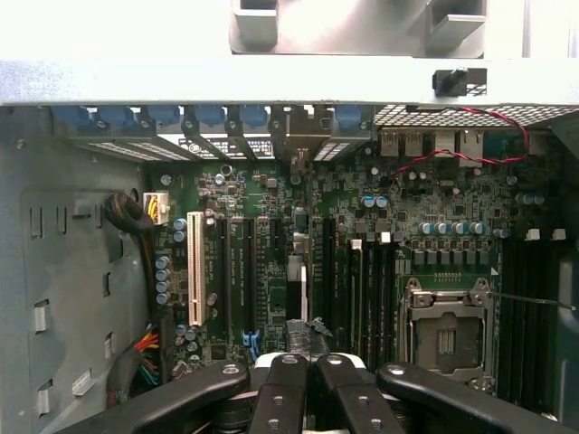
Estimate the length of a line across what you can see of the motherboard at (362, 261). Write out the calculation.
Real span ≈ 27.3 cm
Edge pixels: (157, 258), (503, 264)
Apparent span = √((503 - 157)² + (264 - 258)²) = 346 px
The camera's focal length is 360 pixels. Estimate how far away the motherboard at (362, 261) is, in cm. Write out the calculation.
Depth = focal length · real span / apparent span = 360 · 27.3 / 346 = 28.4 cm
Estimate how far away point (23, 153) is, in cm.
14.9
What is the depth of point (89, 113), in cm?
16.1
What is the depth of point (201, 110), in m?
0.153
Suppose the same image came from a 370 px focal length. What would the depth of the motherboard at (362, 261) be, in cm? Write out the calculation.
Depth = focal length · real span / apparent span = 370 · 27.3 / 346 = 29.2 cm
